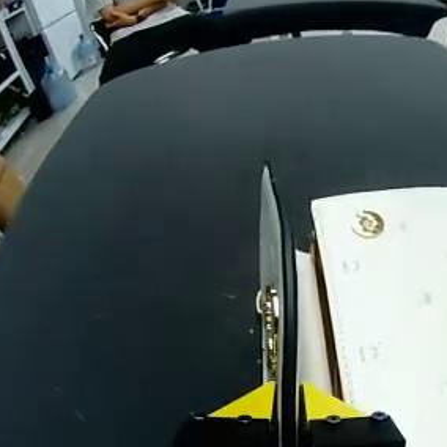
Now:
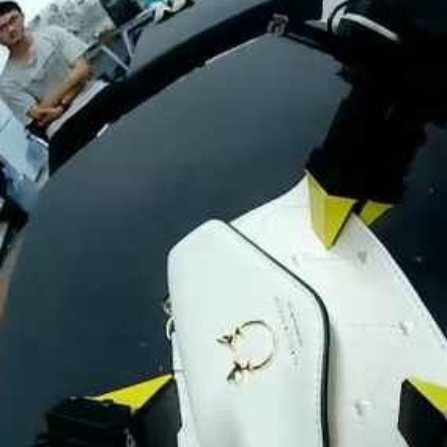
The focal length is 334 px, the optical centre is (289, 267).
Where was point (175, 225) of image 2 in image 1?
[279, 185]
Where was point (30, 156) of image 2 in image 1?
[75, 55]
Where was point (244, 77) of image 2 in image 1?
[365, 68]
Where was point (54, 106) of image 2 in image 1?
[129, 13]
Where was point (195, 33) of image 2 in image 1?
[308, 1]
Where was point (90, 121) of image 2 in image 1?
[158, 42]
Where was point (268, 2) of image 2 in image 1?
[385, 4]
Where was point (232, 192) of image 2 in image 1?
[351, 178]
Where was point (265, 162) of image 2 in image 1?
[389, 163]
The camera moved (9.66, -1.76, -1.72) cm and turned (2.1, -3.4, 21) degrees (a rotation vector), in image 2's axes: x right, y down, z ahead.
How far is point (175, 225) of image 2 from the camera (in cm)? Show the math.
In image 1: (279, 185)
Lens distortion: too large to triangulate
Depth ≈ 31.4 cm
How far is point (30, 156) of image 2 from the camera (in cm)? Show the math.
In image 1: (75, 55)
Lens distortion: too large to triangulate
Depth ≈ 335.7 cm
